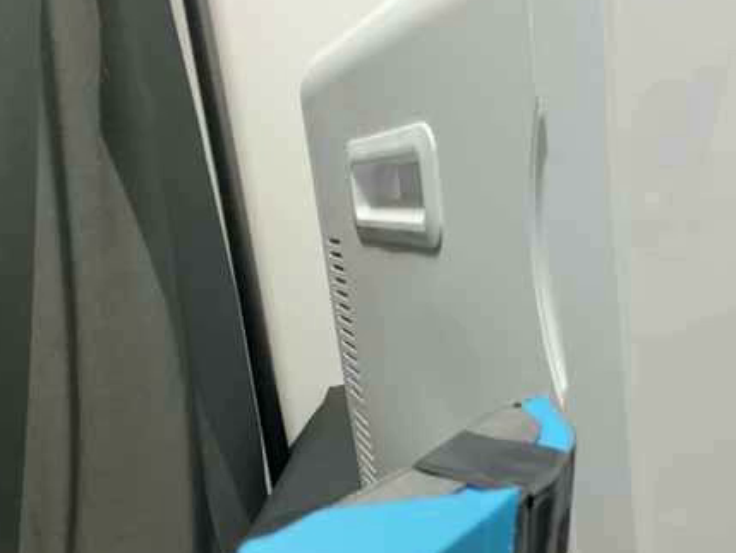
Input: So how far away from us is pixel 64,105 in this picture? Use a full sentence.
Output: Measured from the camera, pixel 64,105 is 0.86 meters away.
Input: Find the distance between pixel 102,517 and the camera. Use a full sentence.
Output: Measured from the camera, pixel 102,517 is 0.91 meters away.
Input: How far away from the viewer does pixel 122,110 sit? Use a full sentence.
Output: Measured from the camera, pixel 122,110 is 0.90 meters away.
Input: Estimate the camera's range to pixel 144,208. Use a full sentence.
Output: The distance from the camera to pixel 144,208 is 0.91 meters.
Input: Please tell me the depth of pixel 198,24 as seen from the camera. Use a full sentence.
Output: Relative to the camera, pixel 198,24 sits at a depth of 0.99 meters.
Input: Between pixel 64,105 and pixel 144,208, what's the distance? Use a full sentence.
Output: The direct distance between pixel 64,105 and pixel 144,208 works out to 0.13 meters.
